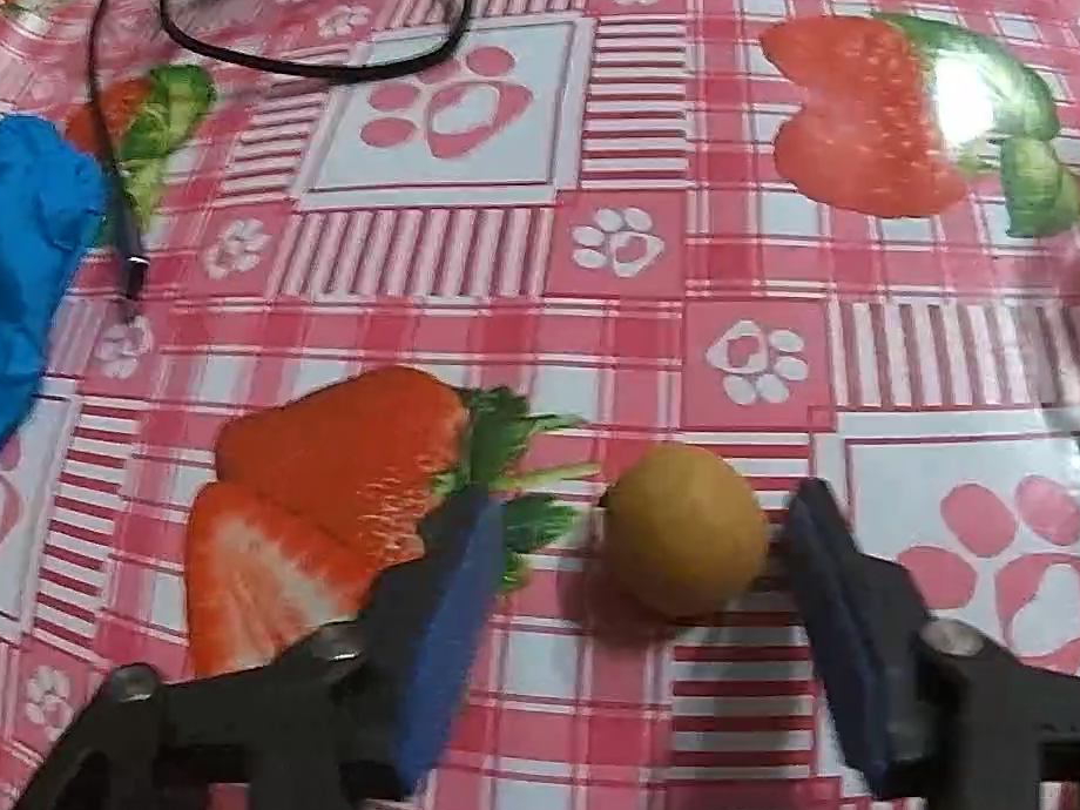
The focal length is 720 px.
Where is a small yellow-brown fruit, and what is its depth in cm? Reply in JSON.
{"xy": [686, 545], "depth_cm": 10.3}
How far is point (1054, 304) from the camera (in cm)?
14.0
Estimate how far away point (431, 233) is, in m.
0.16
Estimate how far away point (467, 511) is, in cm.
10.5
